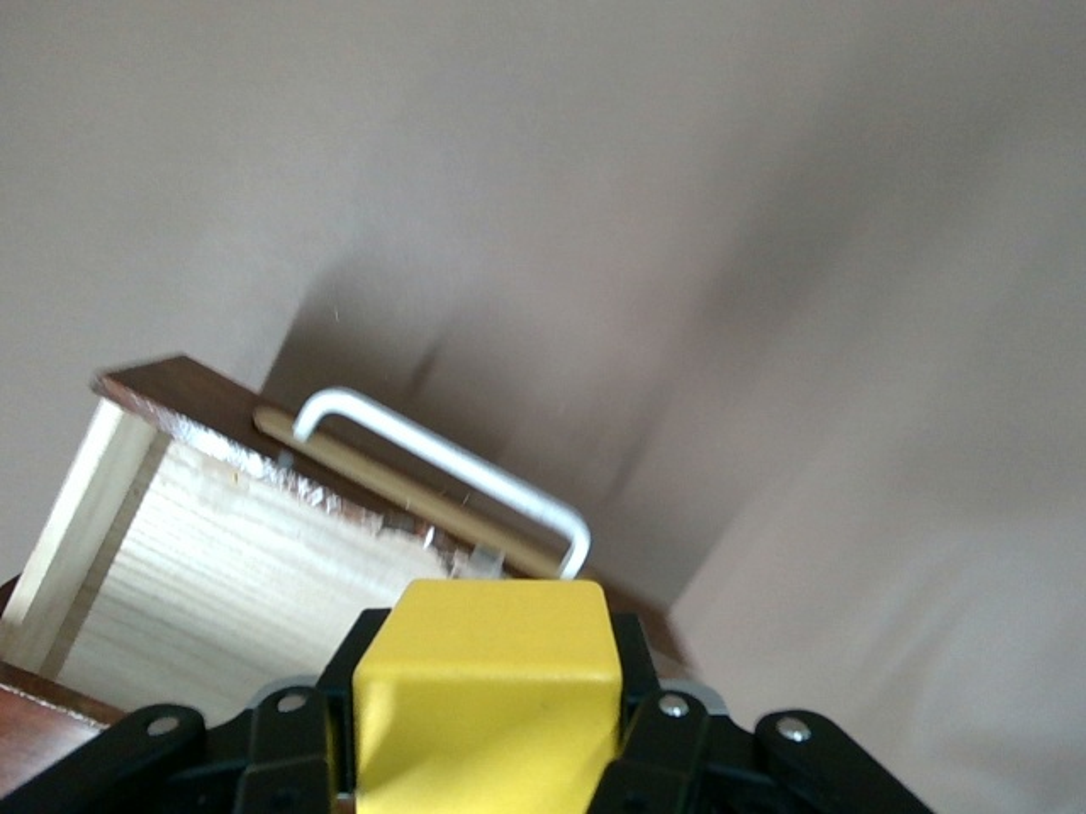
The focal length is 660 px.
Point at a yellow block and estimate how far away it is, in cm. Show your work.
Pixel: (487, 682)
Edge pixels: (355, 696), (620, 696)
Size in pixels = 620 − 355 = 265 px
Actual size ≈ 4.8 cm
Depth = focal length × actual size / size in pixels = 660 × 4.8 / 265 = 12.0 cm
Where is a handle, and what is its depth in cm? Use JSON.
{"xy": [545, 509], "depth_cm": 37.4}
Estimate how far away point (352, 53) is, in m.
0.42
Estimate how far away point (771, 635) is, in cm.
55.3
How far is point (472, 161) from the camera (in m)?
0.44
